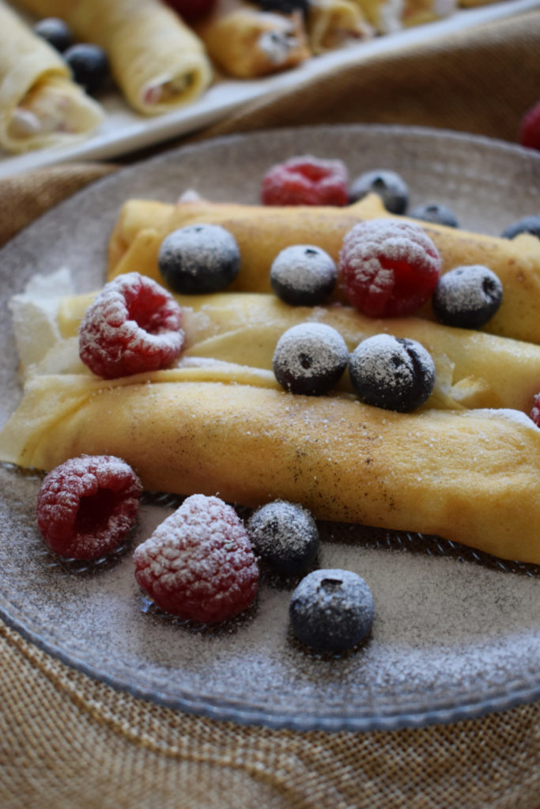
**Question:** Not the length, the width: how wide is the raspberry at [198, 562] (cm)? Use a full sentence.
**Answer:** The width across the raspberry at [198, 562] works out to 2.0 centimeters.

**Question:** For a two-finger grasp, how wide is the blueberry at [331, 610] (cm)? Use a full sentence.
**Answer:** Edge to edge, the blueberry at [331, 610] spans 1.4 centimeters.

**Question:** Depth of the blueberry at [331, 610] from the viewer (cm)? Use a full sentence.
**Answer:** Along the camera's viewing axis, the blueberry at [331, 610] is 18.1 centimeters out.

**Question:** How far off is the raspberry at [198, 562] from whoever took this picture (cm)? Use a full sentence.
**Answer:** The raspberry at [198, 562] lies at roughly 18.4 centimeters from the camera.

